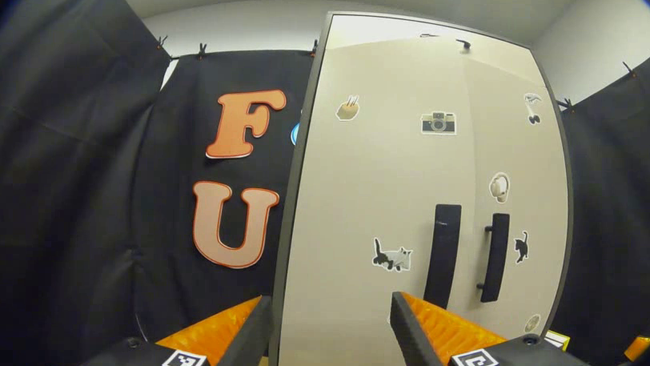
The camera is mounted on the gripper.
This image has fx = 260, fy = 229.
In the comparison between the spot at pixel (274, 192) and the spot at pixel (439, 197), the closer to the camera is the spot at pixel (439, 197).
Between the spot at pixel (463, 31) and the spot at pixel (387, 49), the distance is 22.8 cm.
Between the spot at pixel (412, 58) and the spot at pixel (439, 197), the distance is 30.9 cm.
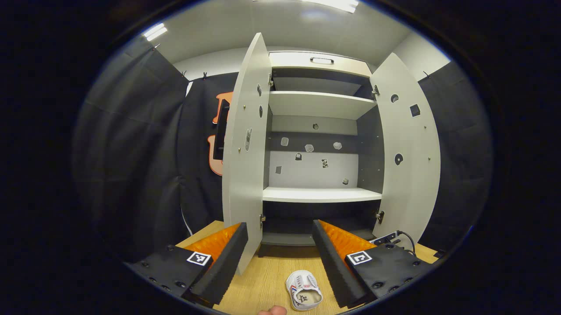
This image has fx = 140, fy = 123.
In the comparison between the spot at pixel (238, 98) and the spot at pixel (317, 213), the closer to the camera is the spot at pixel (238, 98).
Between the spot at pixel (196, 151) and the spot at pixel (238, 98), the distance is 88.5 cm.
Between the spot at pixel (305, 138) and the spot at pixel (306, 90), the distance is 33.2 cm.
